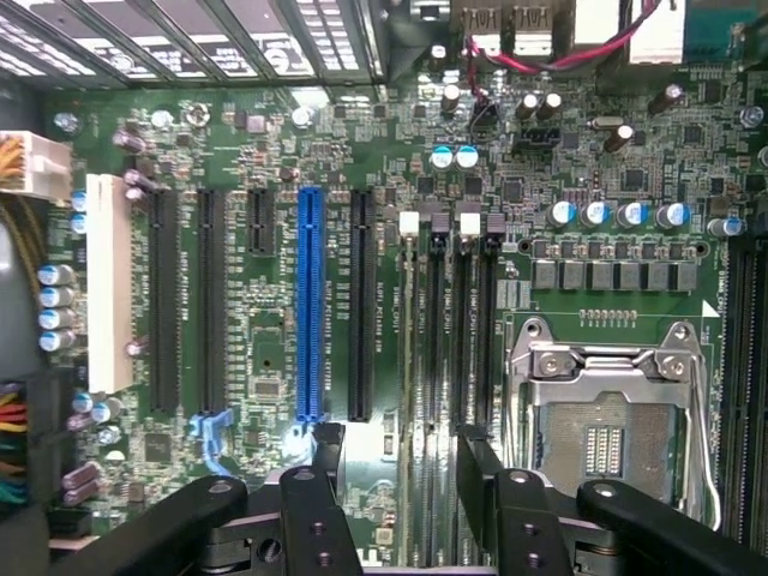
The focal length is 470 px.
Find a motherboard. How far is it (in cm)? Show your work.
Position in the image: (427, 239)
Edges: (70, 326), (724, 312)
Apparent span = √((724 - 70)² + (326 - 312)²) = 654 px
Actual span ≈ 26.5 cm
Depth = focal length · actual span / apparent span = 470 · 26.5 / 654 = 19.0 cm
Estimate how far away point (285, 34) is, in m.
0.149
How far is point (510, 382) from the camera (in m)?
0.185
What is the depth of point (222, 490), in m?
0.095
